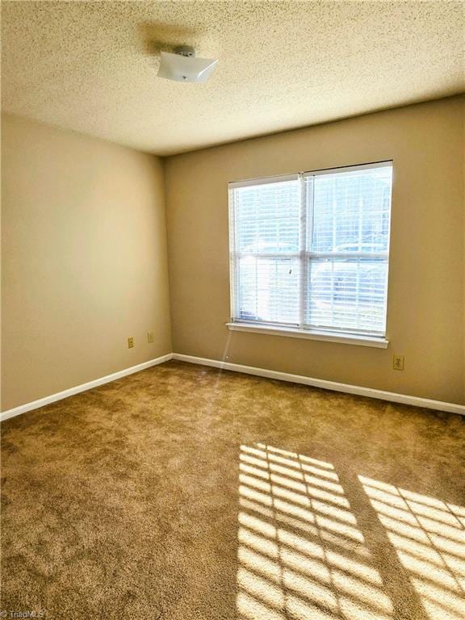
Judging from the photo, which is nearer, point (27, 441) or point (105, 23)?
point (105, 23)

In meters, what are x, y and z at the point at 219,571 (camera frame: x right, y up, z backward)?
(-0.06, -1.09, -1.48)

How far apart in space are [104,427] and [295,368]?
6.08ft

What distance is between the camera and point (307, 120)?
304 centimetres

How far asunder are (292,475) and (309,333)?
1561 mm

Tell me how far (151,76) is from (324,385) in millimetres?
2848

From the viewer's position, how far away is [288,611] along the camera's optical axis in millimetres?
1318

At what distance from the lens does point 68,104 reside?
260cm

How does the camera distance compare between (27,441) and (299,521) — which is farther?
(27,441)

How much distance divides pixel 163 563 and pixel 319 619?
656 millimetres

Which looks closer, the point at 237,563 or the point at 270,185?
the point at 237,563

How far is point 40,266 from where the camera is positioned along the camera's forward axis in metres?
3.08

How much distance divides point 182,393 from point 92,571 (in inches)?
75.2

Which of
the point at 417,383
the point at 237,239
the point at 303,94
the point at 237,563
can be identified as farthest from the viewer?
the point at 237,239

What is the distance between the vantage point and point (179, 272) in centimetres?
430

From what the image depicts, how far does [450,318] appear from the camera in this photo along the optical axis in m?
2.77

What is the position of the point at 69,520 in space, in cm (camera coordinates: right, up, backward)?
(-82, -106, -179)

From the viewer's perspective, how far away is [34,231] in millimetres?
3010

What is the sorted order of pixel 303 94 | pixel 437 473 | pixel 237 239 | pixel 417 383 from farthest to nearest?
pixel 237 239 → pixel 417 383 → pixel 303 94 → pixel 437 473

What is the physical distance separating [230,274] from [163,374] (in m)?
1.33

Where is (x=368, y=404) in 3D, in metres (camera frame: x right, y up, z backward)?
(1.16, -0.81, -3.04)

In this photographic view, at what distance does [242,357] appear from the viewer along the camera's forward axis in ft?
12.9

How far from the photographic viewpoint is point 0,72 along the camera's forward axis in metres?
2.10
